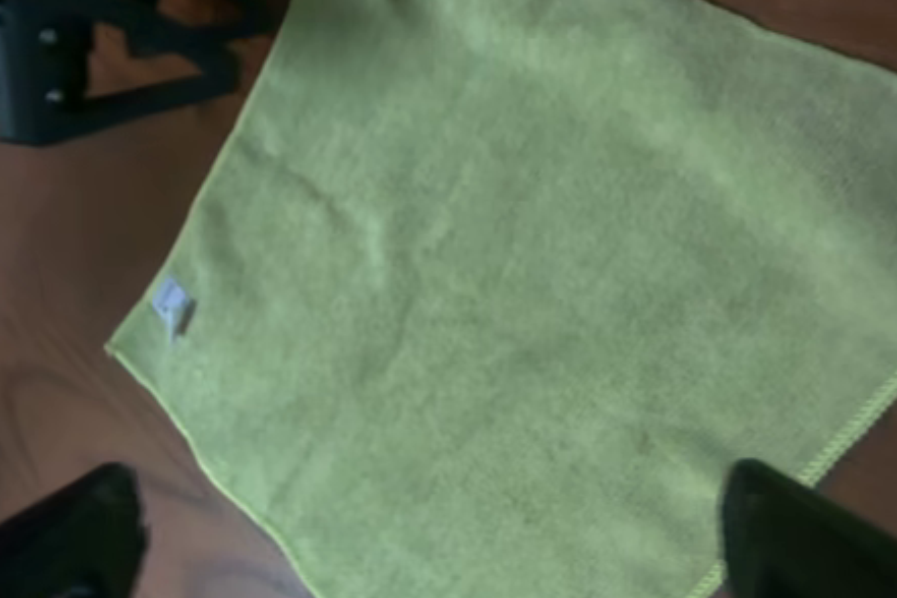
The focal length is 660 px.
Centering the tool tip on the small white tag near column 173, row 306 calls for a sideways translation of fourteen centimetres left.
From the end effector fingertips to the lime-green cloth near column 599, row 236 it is eighteen centimetres.
